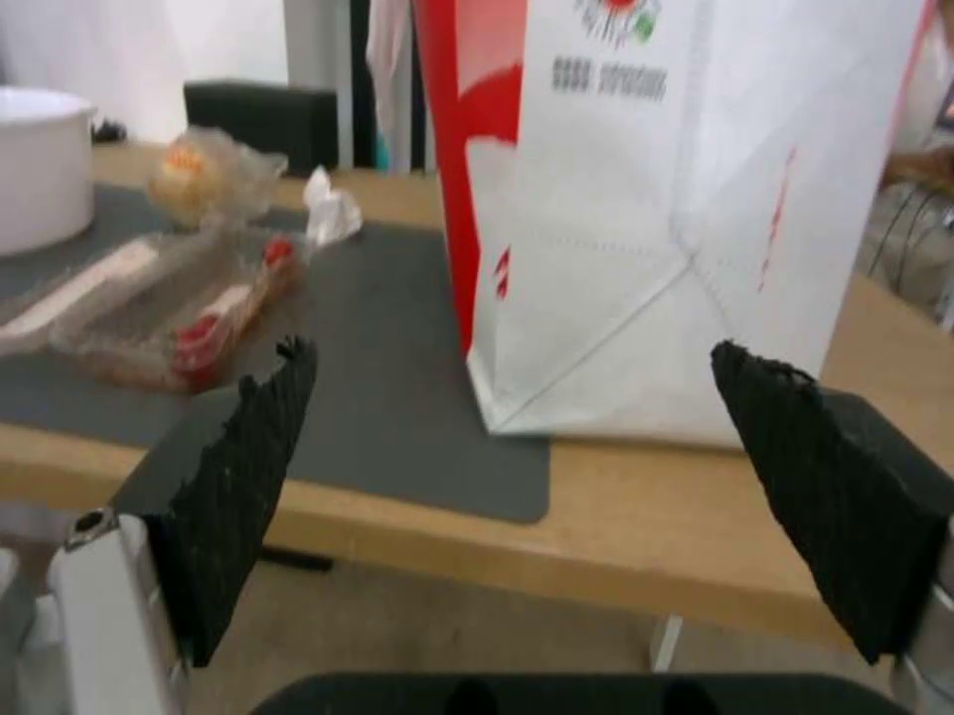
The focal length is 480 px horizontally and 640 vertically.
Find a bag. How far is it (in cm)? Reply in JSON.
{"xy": [686, 199], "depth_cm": 25.4}
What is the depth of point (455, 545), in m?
0.252
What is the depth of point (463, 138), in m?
0.279
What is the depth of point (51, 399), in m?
0.300
